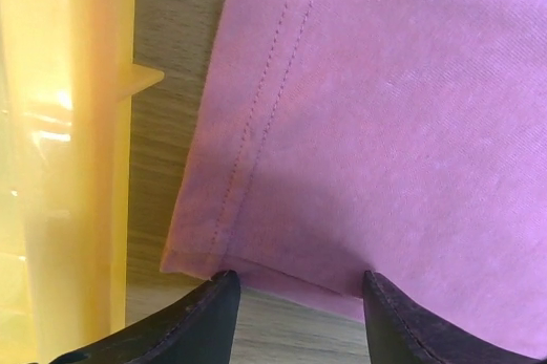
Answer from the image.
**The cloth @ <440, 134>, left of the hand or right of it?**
right

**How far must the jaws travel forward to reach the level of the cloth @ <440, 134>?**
2.1 cm

